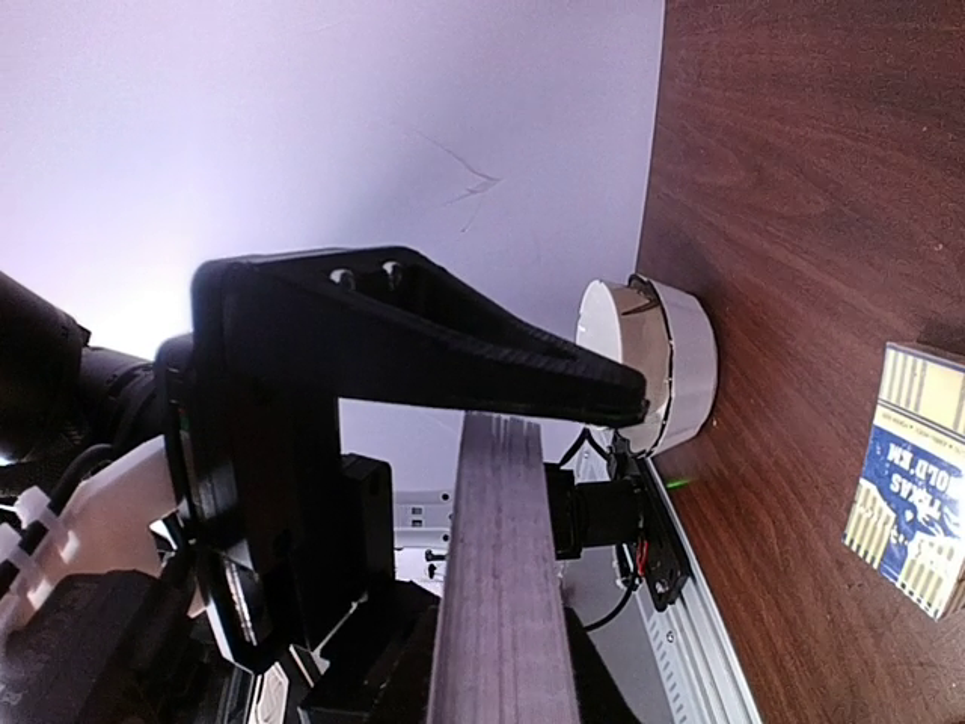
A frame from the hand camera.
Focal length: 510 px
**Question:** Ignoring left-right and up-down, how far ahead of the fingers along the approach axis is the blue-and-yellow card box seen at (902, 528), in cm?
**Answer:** 4.5 cm forward.

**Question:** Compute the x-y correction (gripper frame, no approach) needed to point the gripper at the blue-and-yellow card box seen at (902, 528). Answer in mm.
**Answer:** It's 157 mm right and 32 mm down.

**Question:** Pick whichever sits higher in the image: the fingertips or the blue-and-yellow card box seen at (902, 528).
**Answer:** The blue-and-yellow card box seen at (902, 528) is higher in the image.

